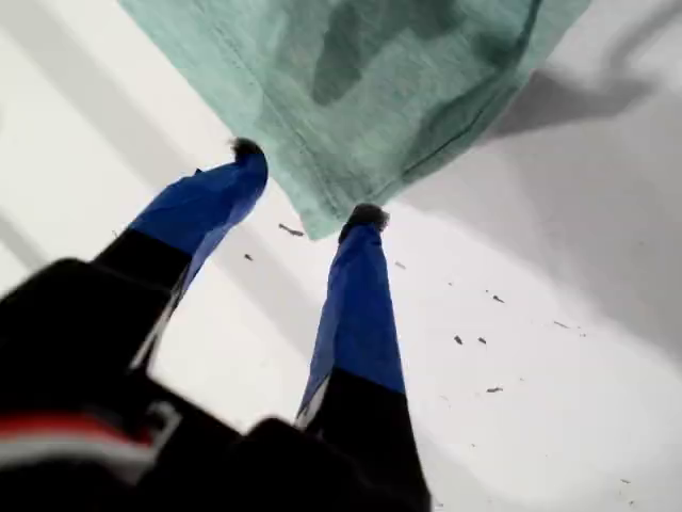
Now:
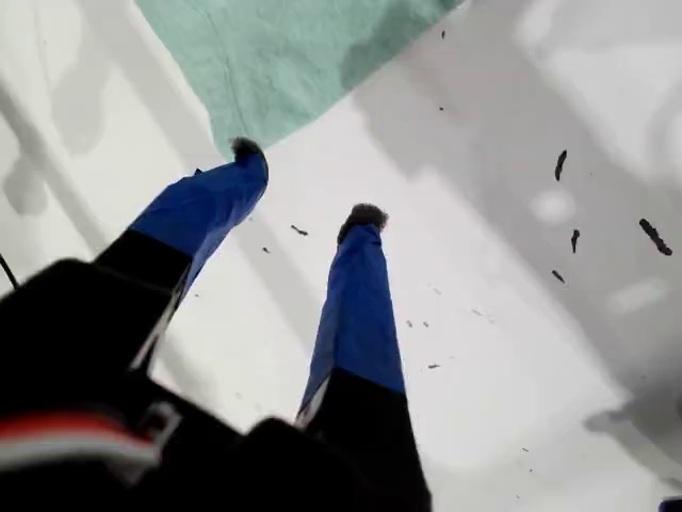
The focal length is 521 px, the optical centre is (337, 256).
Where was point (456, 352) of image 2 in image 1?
[528, 373]
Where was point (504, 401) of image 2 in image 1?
[598, 429]
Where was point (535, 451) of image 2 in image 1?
[640, 483]
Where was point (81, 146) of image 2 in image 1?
out of view
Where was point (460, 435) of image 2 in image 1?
[535, 464]
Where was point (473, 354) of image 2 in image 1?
[553, 375]
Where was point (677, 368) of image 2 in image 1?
out of view
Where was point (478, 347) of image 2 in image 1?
[561, 367]
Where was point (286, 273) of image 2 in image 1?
[281, 284]
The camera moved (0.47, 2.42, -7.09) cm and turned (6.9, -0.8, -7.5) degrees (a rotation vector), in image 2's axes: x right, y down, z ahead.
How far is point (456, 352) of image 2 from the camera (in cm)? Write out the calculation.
Match in image 1: (528, 373)
Lens distortion: small
With the camera's turn undone = (528, 373) rotated by (-6.9, 0.8, 7.5) degrees = (522, 468)
Shift in y = 468 - 352 = 116 px
Pixels from centre = 468 - 256 = 212 px
Depth = (focal length · move down - pixels from centre · move ahead) / shift = (521 · 2.42 - 212 · (-7.09)) / 116 = (1260.82 - (-1503.08)) / 116 = 2763.9 / 116 = 23.8 cm
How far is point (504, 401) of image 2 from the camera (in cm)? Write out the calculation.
Match in image 1: (598, 429)
Lens distortion: small
With the camera's turn undone = (598, 429) rotated by (-6.9, 0.8, 7.5) degrees = (591, 539)
Shift in y = 539 - 401 = 138 px
Pixels from centre = 539 - 256 = 283 px
Depth = (focal length · move down - pixels from centre · move ahead) / shift = (521 · 2.42 - 283 · (-7.09)) / 138 = (1260.82 - (-2006.47)) / 138 = 3267.29 / 138 = 23.7 cm
